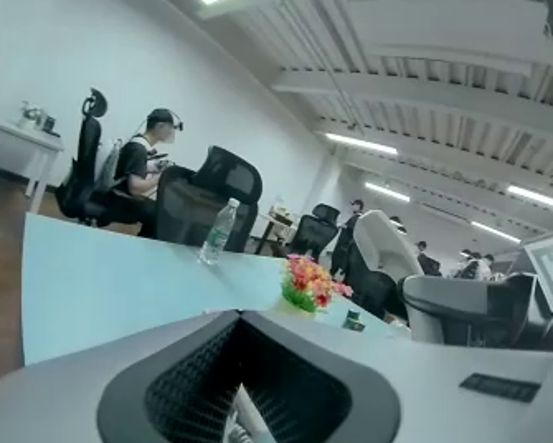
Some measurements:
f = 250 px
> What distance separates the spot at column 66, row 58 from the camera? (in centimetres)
~164.4 cm
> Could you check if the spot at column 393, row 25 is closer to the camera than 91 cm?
no
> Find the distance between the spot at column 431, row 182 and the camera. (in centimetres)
~478.7 cm
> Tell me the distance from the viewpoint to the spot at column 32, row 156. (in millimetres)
~1802 mm
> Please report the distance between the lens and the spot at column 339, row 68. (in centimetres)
~316.2 cm
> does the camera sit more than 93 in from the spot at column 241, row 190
no
